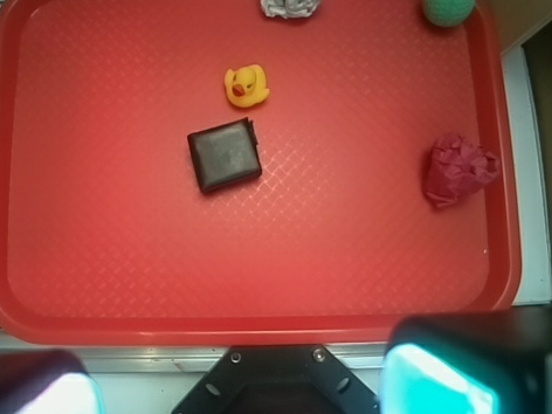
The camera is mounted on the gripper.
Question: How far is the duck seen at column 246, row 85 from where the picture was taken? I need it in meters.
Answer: around 0.287 m

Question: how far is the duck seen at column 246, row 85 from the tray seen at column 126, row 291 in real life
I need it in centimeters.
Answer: around 17.6 cm

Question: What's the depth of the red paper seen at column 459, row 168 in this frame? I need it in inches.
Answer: around 10.9 in

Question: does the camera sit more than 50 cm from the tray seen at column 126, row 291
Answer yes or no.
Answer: no

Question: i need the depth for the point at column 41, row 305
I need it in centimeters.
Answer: around 26.9 cm

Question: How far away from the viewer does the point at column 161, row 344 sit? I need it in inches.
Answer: around 10.3 in

